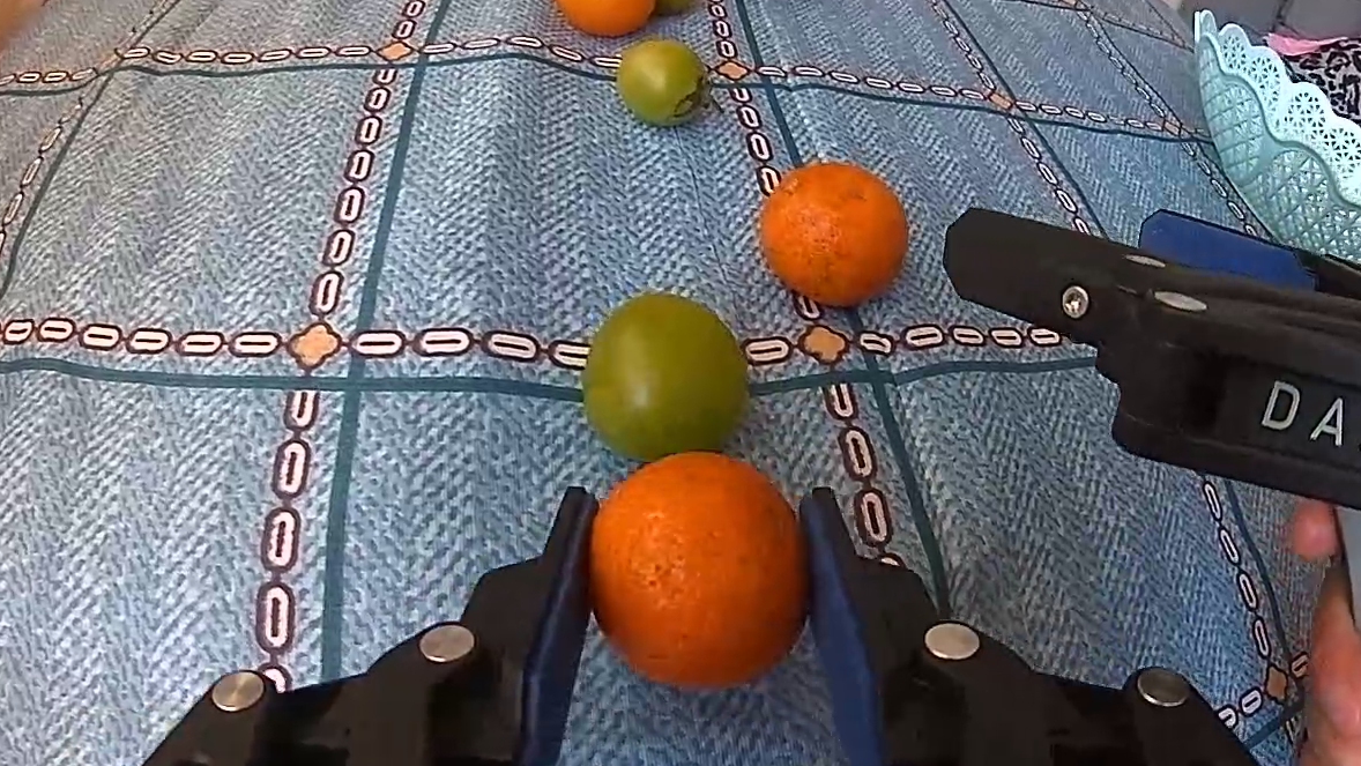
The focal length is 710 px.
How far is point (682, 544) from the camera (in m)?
0.101
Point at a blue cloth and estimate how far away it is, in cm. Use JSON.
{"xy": [294, 208], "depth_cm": 17.7}
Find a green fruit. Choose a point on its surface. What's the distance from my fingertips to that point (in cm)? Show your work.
Where the fingertips would meet: pixel (692, 518), depth ≈ 13.1 cm
Green fruit: pixel (666, 370), depth ≈ 14.0 cm
Forward = object depth − fingertip depth = 14.0 − 13.1 = 0.9 cm
Right of the fingertips ≈ -0.5 cm
Down from the fingertips ≈ -2.7 cm
Distance = √(forward² + right² + down²) = √(0.9² + (-0.5)² + (-2.7)²) = 2.9 cm
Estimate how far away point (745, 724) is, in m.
0.123
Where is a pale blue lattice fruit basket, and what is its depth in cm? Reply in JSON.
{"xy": [1294, 161], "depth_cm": 21.5}
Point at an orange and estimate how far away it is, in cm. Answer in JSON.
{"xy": [698, 547], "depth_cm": 10.0}
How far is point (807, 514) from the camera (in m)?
0.113
